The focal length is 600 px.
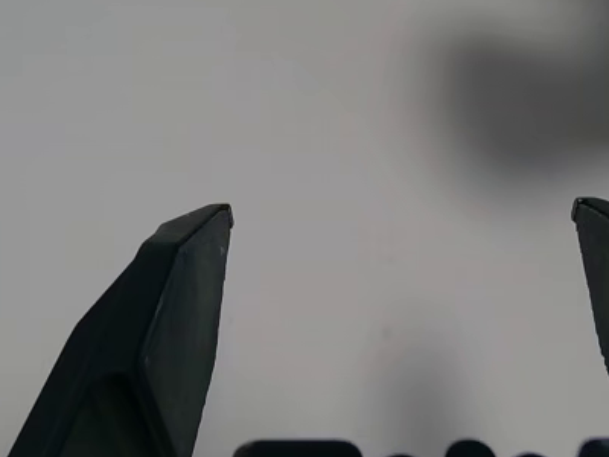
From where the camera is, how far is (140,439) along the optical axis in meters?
0.09

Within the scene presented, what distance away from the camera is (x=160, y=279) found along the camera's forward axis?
0.10 meters

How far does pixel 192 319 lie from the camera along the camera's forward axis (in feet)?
0.34

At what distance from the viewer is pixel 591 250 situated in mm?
109

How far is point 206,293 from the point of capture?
0.372 feet

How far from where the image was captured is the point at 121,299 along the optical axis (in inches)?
3.70

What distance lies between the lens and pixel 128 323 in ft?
0.29

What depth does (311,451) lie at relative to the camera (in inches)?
2.43

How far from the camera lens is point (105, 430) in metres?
0.08

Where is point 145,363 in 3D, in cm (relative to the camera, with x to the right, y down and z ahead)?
(-2.1, 1.8, 8.4)
